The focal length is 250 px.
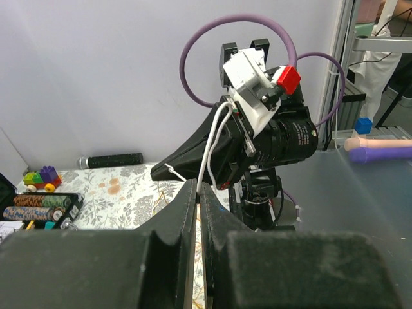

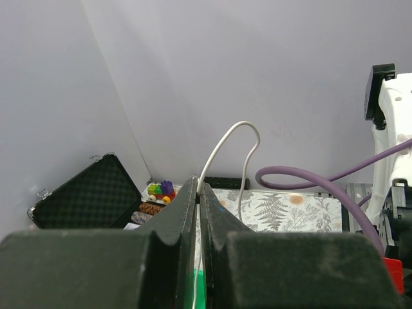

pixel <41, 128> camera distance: 68.0 cm
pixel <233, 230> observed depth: 7.8 cm
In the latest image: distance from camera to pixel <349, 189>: 75.6 cm
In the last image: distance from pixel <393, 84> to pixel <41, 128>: 77.7 cm
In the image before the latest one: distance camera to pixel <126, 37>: 64.9 cm
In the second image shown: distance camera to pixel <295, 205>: 75.6 cm
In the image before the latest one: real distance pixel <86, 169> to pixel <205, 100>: 47.4 cm
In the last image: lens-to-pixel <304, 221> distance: 70.0 cm
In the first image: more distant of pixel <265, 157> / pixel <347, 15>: pixel <347, 15>
